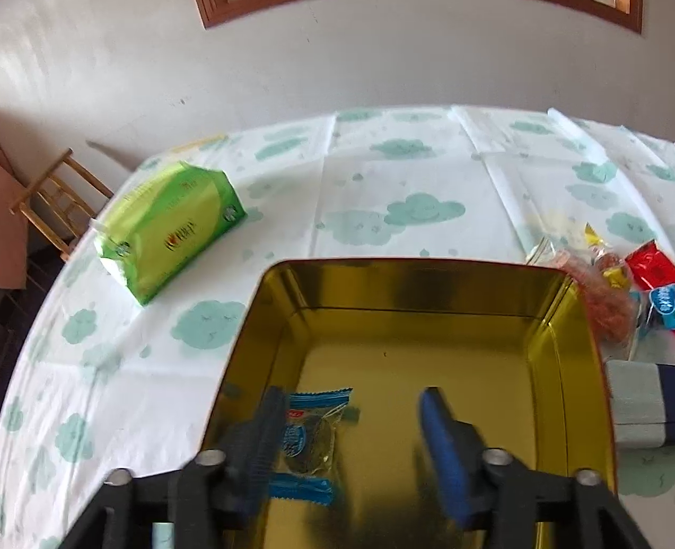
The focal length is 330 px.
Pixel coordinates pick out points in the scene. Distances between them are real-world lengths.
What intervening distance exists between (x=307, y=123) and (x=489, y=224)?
0.318 m

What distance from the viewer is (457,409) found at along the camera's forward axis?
15.7 cm

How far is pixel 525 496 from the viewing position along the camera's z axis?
0.052 metres

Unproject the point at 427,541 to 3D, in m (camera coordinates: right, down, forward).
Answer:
(0.042, 0.127, 0.114)

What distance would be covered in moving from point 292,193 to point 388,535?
0.296 metres

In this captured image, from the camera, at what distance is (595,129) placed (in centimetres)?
35.8

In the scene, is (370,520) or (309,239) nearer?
(370,520)

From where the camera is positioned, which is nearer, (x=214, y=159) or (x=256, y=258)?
(x=256, y=258)

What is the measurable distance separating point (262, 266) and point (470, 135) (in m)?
0.287

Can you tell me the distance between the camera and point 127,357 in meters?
0.224

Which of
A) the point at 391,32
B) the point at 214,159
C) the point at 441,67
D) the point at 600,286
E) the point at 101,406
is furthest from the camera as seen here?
the point at 441,67

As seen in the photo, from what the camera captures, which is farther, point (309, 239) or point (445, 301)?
point (309, 239)

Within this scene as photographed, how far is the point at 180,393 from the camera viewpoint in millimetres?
194

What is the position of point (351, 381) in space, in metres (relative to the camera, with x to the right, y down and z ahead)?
(0.008, 0.061, 0.180)

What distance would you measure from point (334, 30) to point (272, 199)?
88.0cm

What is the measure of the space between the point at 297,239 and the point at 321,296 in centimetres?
8.8

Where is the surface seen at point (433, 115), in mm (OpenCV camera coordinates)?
(130, -225, 405)

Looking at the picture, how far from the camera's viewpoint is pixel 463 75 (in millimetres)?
887

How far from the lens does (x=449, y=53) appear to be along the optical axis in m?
0.841

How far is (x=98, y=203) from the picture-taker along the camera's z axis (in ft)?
4.078

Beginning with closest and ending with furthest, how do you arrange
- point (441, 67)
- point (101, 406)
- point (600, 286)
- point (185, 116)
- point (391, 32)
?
point (600, 286) → point (101, 406) → point (391, 32) → point (441, 67) → point (185, 116)

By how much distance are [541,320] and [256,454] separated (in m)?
0.176

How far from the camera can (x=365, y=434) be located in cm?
15.8
